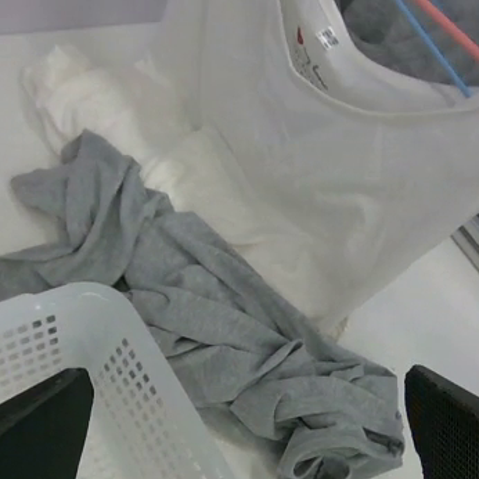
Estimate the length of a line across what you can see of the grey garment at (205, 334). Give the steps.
True span ~ 43.3 cm
Edge pixels: (18, 198), (389, 468)
Span in the image = sqrt((389 - 18)**2 + (468 - 198)**2) = 459 px
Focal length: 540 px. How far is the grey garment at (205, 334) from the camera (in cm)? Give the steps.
Distance = focal length * true span / span in the image = 540 * 43.3 / 459 = 50.9 cm
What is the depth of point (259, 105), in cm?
48.4
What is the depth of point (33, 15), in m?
0.618
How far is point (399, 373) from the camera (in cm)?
58.4
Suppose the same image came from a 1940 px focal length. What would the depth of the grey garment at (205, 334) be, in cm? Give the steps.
Distance = focal length * true span / span in the image = 1940 * 43.3 / 459 = 183.0 cm
